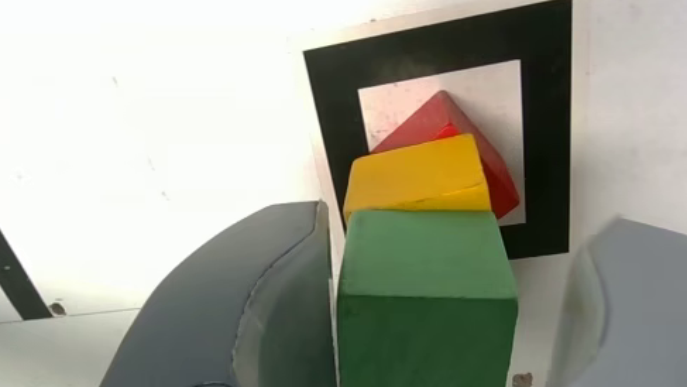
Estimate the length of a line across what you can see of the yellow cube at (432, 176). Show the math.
Physical span ≈ 3.9 cm
Endpoints: (348, 184), (483, 172)
Span in pixels = √((483 - 348)² + (184 - 172)²) = 136 px
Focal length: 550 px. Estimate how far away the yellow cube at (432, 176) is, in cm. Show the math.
Depth = focal length × physical span / span in pixels = 550 × 3.9 / 136 = 15.8 cm
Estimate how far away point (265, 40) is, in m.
0.210
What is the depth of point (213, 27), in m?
0.210
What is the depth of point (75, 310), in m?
0.297
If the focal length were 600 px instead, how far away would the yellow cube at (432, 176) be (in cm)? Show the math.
Depth = focal length × physical span / span in pixels = 600 × 3.9 / 136 = 17.2 cm
